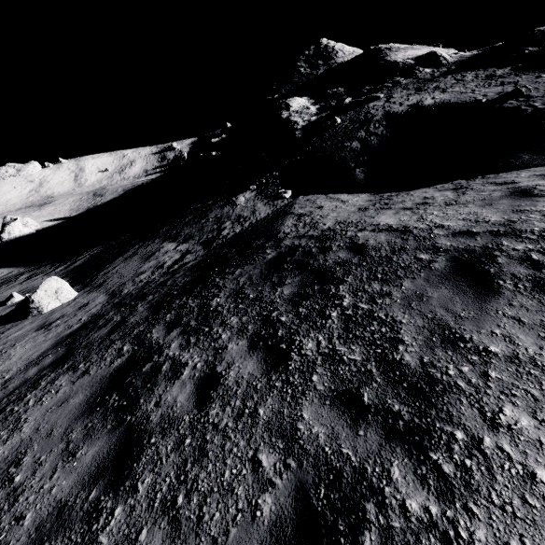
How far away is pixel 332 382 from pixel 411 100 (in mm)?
23324

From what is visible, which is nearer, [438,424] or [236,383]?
[438,424]

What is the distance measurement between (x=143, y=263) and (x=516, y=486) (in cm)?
1301

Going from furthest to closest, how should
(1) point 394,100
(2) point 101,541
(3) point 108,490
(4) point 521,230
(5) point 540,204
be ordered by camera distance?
(1) point 394,100
(5) point 540,204
(4) point 521,230
(3) point 108,490
(2) point 101,541

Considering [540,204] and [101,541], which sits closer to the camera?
[101,541]

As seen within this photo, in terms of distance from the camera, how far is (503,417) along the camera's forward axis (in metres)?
2.53

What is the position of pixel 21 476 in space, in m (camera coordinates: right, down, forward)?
(-3.14, 2.56, 3.86)

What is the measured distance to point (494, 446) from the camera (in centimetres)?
237

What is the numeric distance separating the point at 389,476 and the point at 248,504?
123 cm

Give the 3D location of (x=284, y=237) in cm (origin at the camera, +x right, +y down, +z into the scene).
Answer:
(36, -104, 886)

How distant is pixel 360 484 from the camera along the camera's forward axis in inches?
96.3

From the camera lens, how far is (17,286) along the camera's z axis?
18820 mm

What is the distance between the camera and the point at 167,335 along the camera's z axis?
230 inches

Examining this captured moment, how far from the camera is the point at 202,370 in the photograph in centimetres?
451

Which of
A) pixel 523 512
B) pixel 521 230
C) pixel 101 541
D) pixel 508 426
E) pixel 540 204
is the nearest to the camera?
pixel 523 512

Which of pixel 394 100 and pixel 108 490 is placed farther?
pixel 394 100

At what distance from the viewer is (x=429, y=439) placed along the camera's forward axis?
2558 mm

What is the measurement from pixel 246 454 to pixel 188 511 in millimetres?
673

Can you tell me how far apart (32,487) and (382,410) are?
4.18m

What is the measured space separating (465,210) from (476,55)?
30.3 metres

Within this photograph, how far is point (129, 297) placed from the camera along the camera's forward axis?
373 inches

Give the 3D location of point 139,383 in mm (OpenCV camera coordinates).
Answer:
(-2087, 1741, 4778)

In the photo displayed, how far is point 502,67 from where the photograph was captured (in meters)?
20.7
